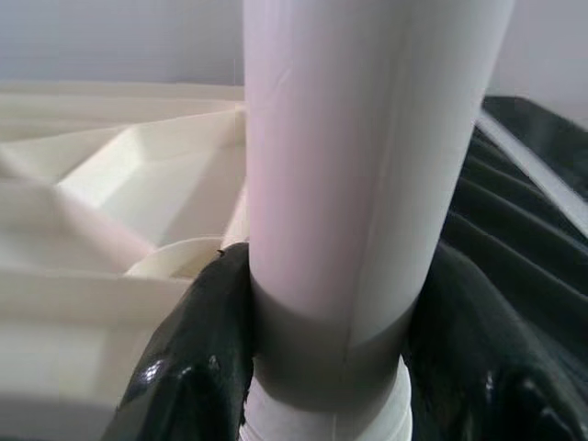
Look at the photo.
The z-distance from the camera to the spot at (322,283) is 6 centimeters.
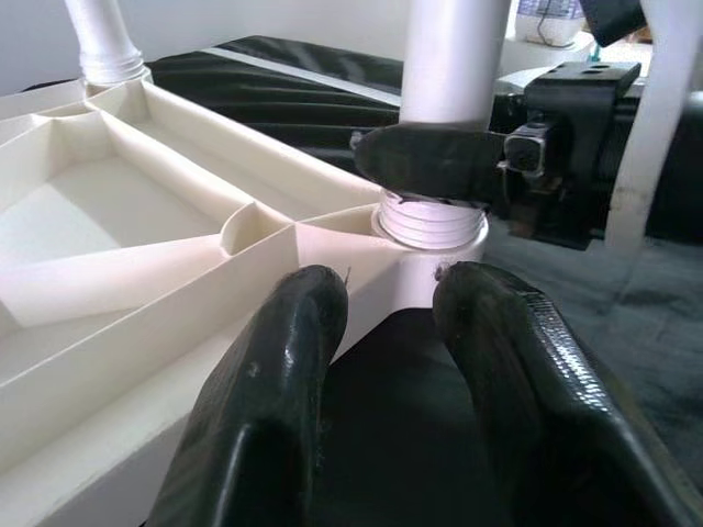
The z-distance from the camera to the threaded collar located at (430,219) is 18 centimeters.
